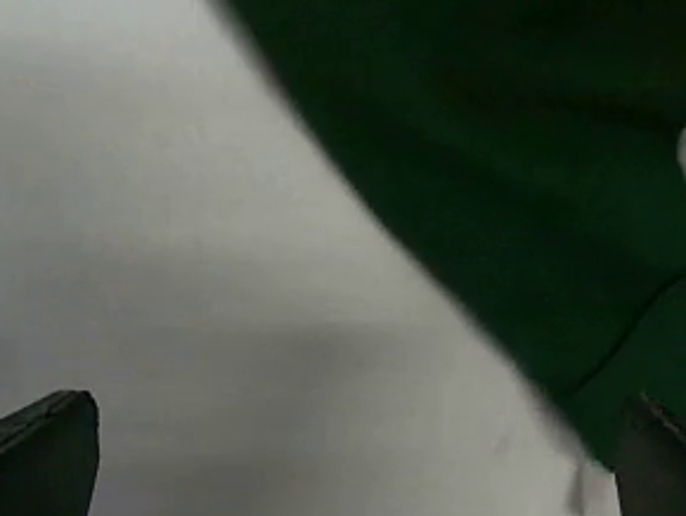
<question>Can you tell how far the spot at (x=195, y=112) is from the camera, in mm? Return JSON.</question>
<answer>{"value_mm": 190}</answer>
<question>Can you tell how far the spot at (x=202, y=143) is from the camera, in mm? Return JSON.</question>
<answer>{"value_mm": 192}</answer>
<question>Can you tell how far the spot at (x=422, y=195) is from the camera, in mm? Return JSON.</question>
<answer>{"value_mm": 206}</answer>
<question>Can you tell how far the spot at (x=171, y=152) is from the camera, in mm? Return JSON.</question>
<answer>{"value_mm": 191}</answer>
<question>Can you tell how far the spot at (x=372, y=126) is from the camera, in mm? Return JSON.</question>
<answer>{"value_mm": 199}</answer>
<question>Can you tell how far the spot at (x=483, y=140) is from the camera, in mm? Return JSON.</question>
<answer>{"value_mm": 203}</answer>
